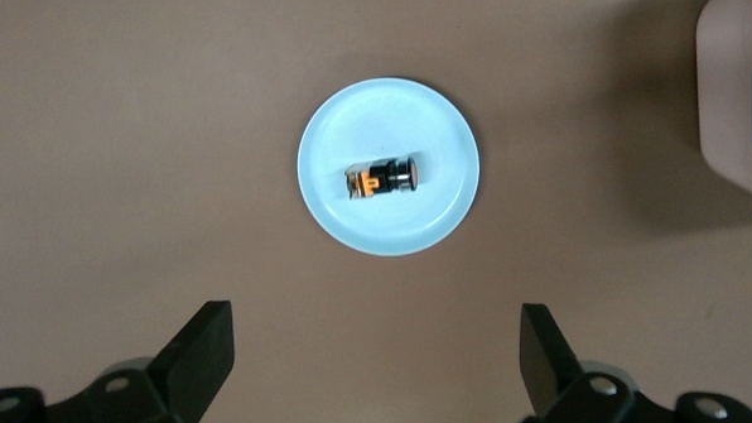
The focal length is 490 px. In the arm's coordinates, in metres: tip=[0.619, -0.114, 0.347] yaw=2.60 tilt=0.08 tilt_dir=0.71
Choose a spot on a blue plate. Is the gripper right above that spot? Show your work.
Blue plate: pixel (374, 120)
Spot straight below the gripper: (406, 151)
Error right in the picture ≈ -0.033 m
Error up in the picture ≈ 0.033 m
Picture right, in the arm's axes = (cos(yaw), sin(yaw)) = (cos(2.60), sin(2.60)) = (-0.857, 0.516)
Picture up, in the arm's axes = (-sin(yaw), cos(yaw)) = (-0.516, -0.857)
Move = error right × picture right + error up × picture up = -0.033 × (-0.857, 0.516) + 0.033 × (-0.516, -0.857) = (0.011, -0.045) m
Goal = tip + move = (0.619, -0.114) + (0.011, -0.045) = (0.630, -0.159) m
Length of the move = √(0.011² + (-0.045)²) = 0.046 m
Lined up (within 0.02 m)? 0.046 ≥ 0.02, so no
